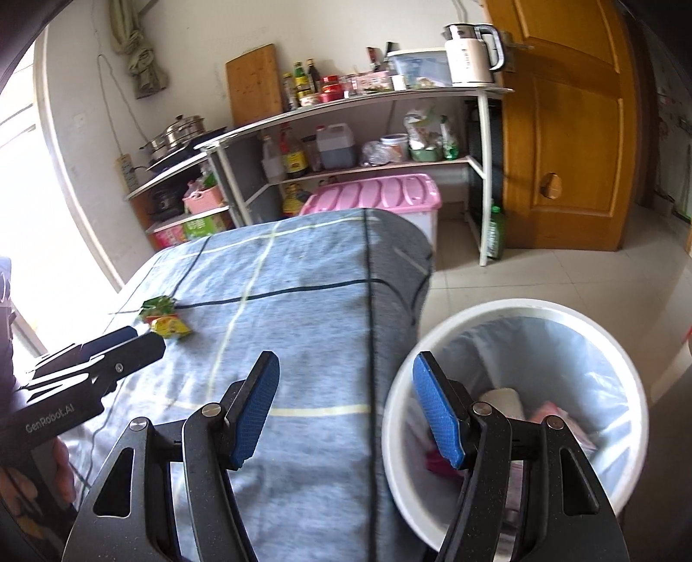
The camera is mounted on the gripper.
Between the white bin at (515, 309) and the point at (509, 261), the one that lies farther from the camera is the point at (509, 261).
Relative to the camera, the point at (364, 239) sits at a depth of 14.7 inches.
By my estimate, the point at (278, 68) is 37.3 inches from the camera.
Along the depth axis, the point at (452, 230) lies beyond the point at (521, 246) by 8.6 inches.
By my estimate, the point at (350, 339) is 9.3 inches from the camera.
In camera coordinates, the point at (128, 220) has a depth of 43.2 inches.
